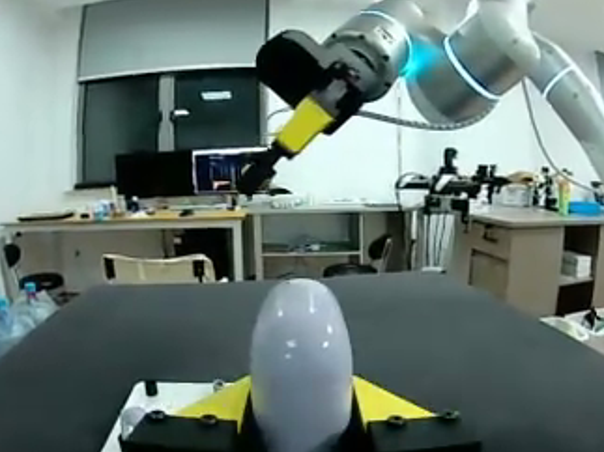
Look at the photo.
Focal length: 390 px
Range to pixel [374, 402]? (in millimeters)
The depth is 93 millimeters.
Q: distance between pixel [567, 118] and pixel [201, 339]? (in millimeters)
About 692 millimeters apart.
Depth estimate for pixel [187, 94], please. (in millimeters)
Maybe 2842 millimeters.
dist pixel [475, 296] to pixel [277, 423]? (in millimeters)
Somewhere around 566 millimeters.
